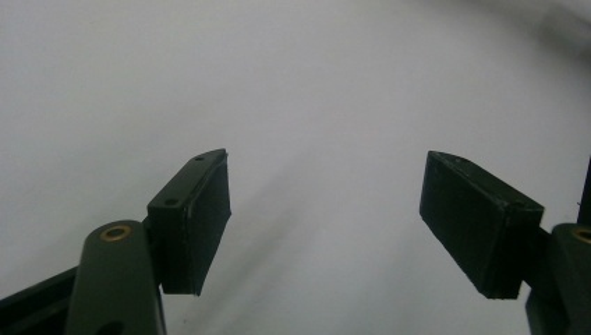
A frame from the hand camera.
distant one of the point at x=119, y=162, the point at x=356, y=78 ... The point at x=356, y=78
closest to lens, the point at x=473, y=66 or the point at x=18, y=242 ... The point at x=18, y=242
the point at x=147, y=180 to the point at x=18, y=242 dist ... 2.3 in
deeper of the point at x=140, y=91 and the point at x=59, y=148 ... The point at x=140, y=91
